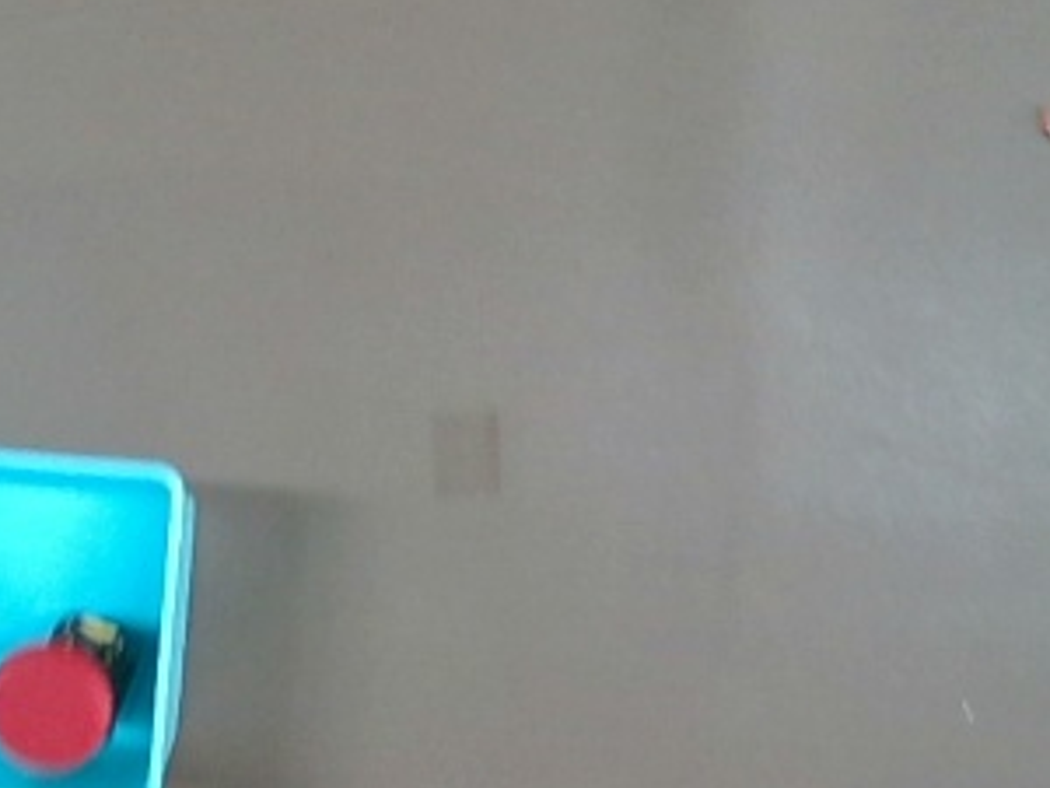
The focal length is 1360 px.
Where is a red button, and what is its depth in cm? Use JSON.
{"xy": [50, 698], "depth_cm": 40.4}
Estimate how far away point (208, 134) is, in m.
0.47
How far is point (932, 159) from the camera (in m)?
0.46
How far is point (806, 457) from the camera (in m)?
0.47
